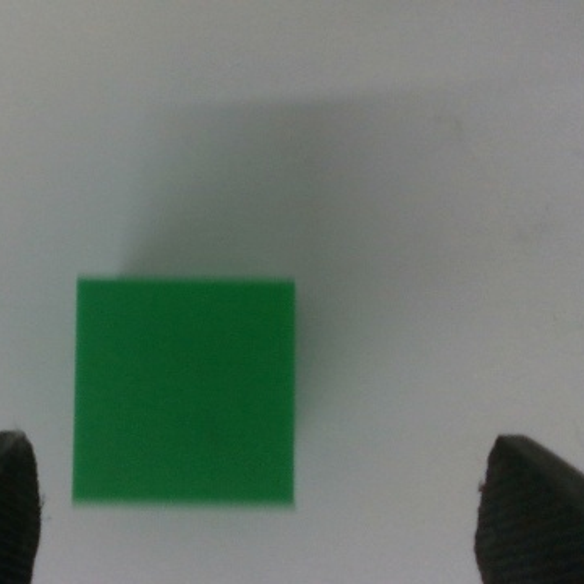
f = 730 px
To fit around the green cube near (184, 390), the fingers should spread 5.4 centimetres.
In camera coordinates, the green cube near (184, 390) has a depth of 16.5 centimetres.
